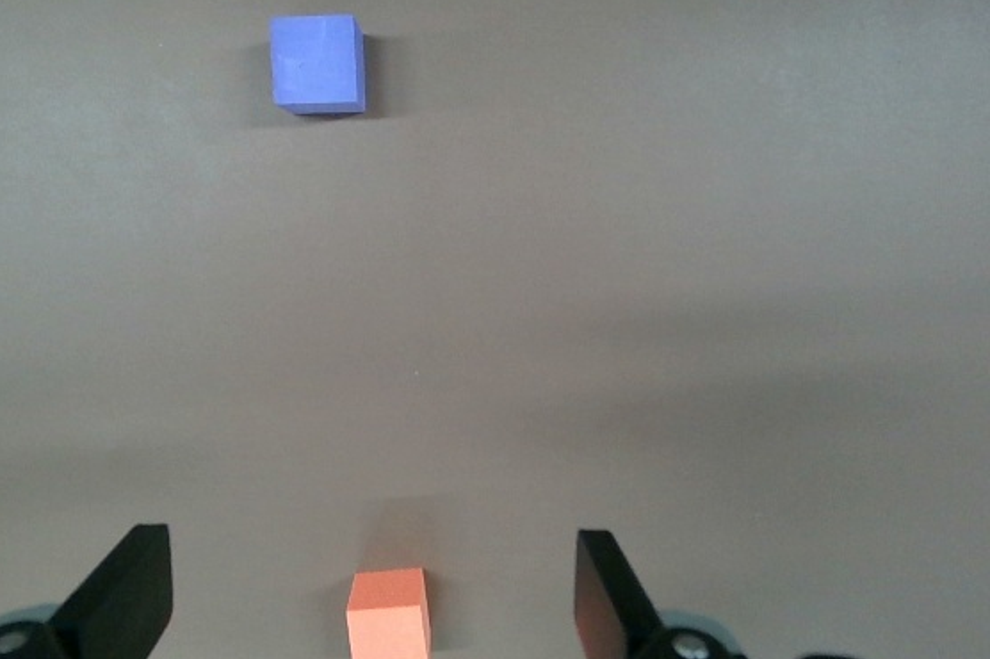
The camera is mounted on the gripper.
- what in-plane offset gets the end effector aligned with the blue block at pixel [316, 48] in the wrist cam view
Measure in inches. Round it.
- Left by 2 inches and up by 8 inches
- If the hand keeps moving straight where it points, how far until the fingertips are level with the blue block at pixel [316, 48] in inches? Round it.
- About 14 inches
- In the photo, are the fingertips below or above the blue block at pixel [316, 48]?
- Below
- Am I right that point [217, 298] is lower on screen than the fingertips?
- No
